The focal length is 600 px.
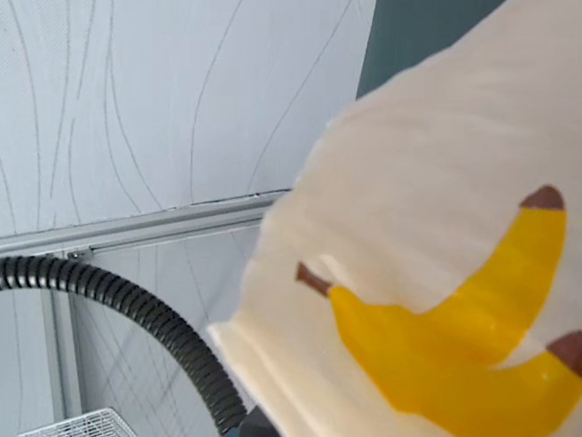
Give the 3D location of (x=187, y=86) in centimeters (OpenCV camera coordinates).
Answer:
(-10.5, -13.9, 74.1)

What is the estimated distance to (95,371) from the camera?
2.844 ft

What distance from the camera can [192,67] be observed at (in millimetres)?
721

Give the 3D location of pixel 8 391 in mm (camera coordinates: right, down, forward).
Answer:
(-327, 201, 840)

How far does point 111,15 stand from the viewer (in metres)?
0.641

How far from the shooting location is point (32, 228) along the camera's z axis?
3.035 ft

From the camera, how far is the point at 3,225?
0.908m

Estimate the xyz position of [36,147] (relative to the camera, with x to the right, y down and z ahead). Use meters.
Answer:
(-0.271, -0.073, 0.783)

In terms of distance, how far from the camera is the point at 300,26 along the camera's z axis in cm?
69.2

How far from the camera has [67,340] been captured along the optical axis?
0.867 m

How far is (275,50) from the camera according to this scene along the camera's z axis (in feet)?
2.353

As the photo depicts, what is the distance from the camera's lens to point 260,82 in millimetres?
760
